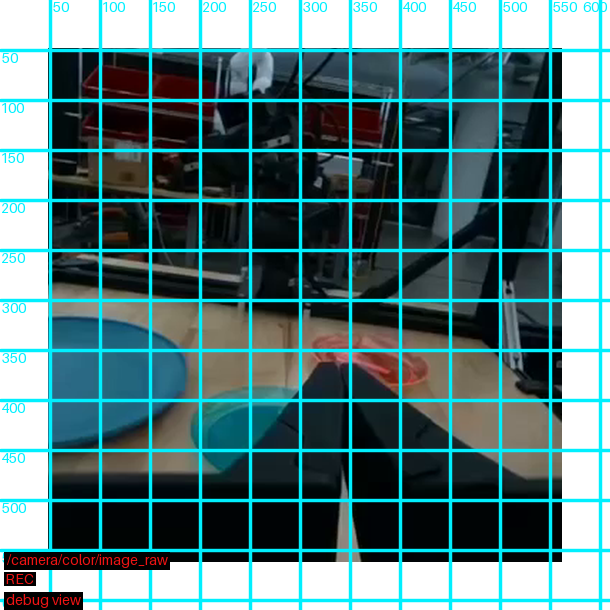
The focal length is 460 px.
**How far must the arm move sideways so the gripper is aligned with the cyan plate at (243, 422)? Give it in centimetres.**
6.8 centimetres left.

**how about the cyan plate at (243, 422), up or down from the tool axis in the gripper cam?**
Down.

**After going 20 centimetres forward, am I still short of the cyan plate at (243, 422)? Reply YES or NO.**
YES.

